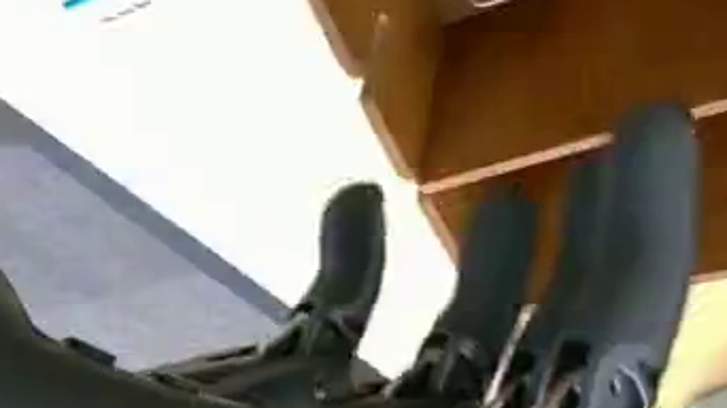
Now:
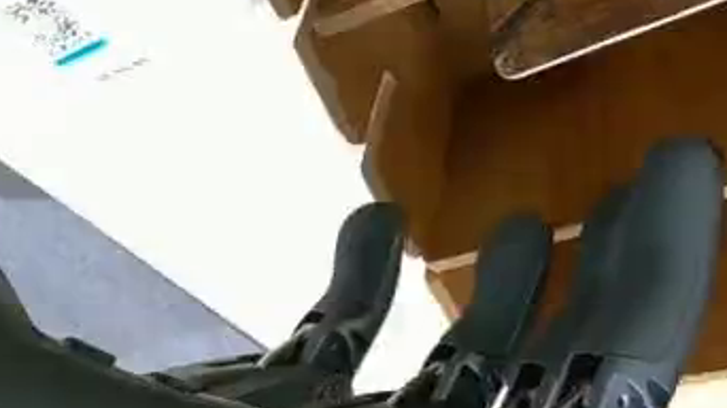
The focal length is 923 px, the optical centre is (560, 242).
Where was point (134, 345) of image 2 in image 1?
[112, 293]
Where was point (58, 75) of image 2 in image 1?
[65, 17]
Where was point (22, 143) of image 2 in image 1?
[28, 82]
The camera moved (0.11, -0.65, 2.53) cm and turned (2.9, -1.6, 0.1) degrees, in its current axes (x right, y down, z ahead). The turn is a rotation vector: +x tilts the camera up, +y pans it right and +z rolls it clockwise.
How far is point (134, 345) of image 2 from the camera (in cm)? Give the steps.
Match in image 1: (112, 293)
Lens distortion: small
Without the rotation = (112, 293) rotated by (-2.9, 1.6, -0.1) degrees = (142, 340)
Disparity in x = 142 − 134 = 8 px, too small to triangulate
Estimated depth ≈ 180.5 cm
